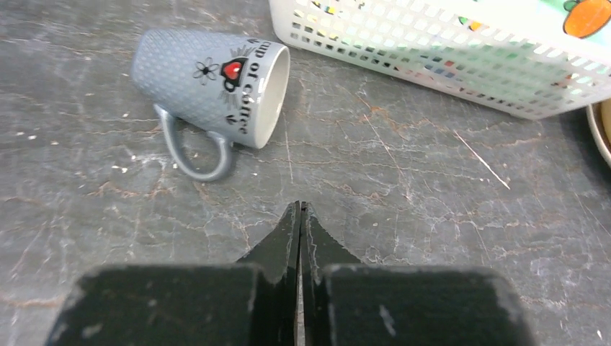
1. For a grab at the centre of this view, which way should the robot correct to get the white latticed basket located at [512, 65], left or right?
right
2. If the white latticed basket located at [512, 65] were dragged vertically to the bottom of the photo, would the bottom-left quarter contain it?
no
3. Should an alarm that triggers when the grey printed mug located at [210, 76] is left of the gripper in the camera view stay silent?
no
